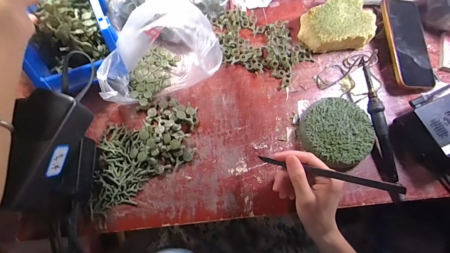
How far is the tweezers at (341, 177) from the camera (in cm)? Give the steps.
Edge pixels: (262, 160), (406, 190)
True span across the line of sight ≈ 17.4 cm
Apparent span = sqrt((406 - 262)^2 + (190 - 160)^2) = 147 px
Focal length ≈ 240 px
Depth = focal length * true span / apparent span = 240 * 17.4 / 147 = 28.4 cm
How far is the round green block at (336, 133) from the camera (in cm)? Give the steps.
Edge pixels: (297, 134), (375, 134)
True span across the line of sight ≈ 11.8 cm
Apparent span = 375 - 297 = 78 px
Depth = focal length * true span / apparent span = 240 * 11.8 / 78 = 36.3 cm
